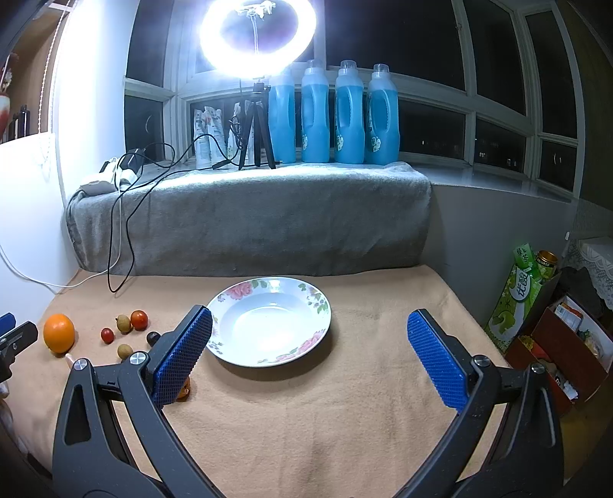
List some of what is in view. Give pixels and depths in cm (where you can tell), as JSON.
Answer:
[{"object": "plate", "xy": [238, 290], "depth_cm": 36.1}, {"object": "grey blanket", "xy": [249, 222], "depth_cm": 39.5}, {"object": "kiwi berry", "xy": [122, 324], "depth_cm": 27.3}, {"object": "ring light", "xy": [258, 34]}]

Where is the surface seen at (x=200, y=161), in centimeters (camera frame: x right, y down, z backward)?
(-41.1, -30.5, -79.8)

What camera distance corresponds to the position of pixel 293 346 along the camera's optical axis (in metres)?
0.269

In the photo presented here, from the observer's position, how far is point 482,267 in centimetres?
47.3

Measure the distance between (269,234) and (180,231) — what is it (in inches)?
6.74

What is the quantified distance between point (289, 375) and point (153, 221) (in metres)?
0.365

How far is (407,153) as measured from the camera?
109.3cm

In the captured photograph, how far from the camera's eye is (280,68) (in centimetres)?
41.7

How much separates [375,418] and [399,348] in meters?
0.108

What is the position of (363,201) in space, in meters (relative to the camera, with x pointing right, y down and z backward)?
(0.093, -0.068, -0.386)

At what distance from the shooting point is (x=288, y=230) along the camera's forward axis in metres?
0.405

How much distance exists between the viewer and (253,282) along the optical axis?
0.377 metres

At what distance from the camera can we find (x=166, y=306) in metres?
0.348

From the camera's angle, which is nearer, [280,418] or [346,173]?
[280,418]

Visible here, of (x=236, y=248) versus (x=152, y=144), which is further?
(x=152, y=144)

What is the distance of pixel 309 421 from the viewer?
186 mm

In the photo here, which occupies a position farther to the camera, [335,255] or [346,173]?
[335,255]

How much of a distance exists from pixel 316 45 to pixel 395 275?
108.4 centimetres
